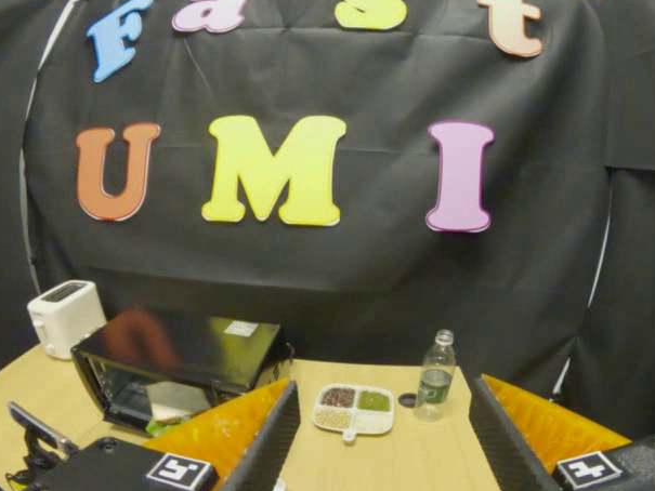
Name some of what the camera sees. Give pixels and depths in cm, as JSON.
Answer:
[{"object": "oven", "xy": [174, 360], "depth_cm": 46.9}, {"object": "divided snack plate", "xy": [353, 408], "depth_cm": 59.6}]

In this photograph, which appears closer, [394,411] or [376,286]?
[394,411]

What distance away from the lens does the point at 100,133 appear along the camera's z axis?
77.6 cm

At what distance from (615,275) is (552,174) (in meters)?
0.349

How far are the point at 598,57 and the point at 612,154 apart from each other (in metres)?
0.346

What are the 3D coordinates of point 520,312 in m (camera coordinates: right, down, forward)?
(0.503, 0.202, 0.804)

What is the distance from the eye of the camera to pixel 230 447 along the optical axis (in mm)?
91

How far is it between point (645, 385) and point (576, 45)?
1.050 meters

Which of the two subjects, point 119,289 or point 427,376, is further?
point 119,289

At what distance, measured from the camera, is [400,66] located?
73.9 centimetres

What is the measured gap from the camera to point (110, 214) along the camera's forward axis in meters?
0.827

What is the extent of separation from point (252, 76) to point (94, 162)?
51.6 cm

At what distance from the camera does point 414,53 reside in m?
0.726

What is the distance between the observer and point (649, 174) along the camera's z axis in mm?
550

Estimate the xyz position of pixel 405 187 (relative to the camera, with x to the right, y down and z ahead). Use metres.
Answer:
(0.179, -0.153, 0.787)

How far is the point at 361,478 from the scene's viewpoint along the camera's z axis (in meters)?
0.426

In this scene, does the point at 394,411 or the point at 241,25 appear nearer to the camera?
the point at 394,411

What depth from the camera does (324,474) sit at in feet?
1.435
